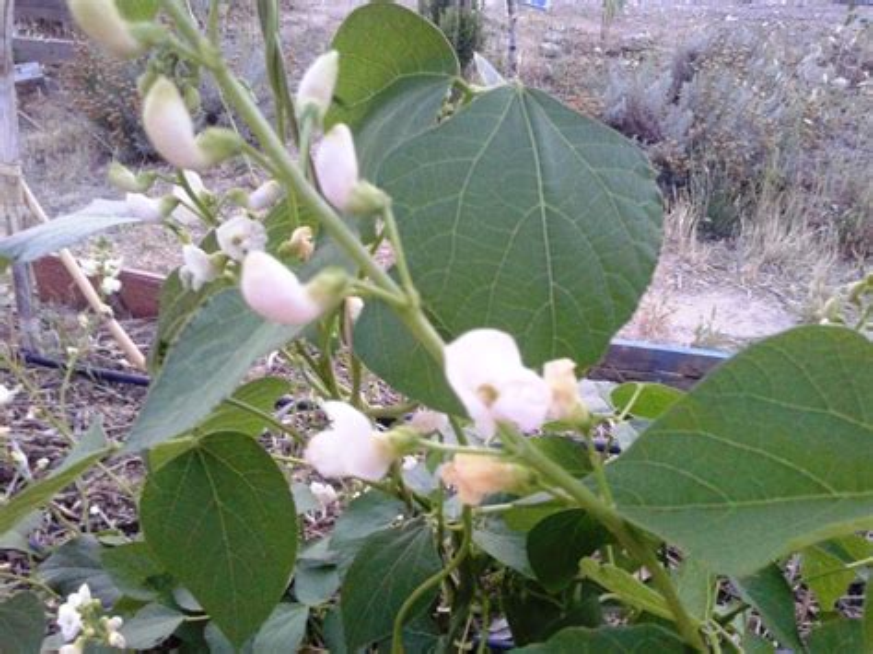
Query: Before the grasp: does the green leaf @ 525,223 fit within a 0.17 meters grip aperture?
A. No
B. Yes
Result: B
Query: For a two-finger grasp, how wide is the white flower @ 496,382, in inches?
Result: 0.6 inches
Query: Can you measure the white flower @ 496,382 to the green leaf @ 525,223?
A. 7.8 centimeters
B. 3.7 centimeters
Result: A
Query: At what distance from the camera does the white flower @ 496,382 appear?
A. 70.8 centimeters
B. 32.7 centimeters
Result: B
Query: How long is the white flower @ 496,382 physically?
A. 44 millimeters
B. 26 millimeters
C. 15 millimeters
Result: B
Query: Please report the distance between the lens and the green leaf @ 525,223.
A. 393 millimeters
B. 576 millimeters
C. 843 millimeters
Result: A
